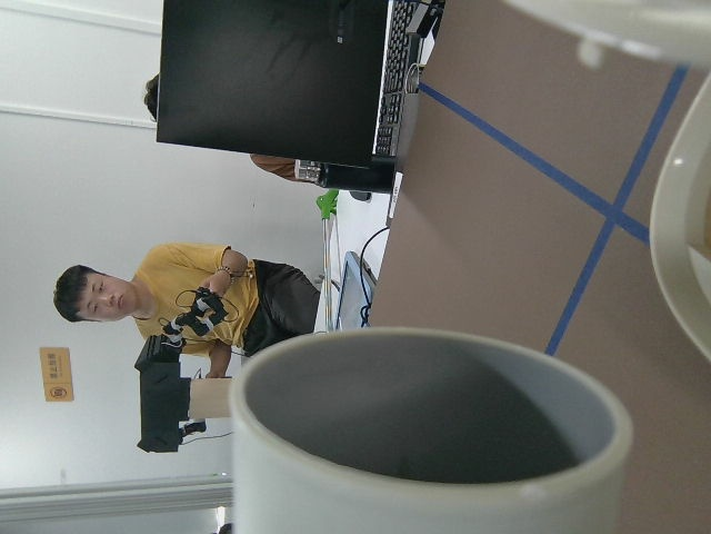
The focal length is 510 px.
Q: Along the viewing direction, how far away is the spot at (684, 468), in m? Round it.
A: Looks like 0.31 metres.
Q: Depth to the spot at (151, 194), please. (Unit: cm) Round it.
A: Looks like 259 centimetres.
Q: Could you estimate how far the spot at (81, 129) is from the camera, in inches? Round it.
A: Around 94 inches.
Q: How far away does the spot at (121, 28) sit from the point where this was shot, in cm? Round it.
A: Depth: 224 centimetres.
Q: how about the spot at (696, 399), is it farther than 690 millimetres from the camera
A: nope
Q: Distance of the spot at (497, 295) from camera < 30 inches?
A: yep
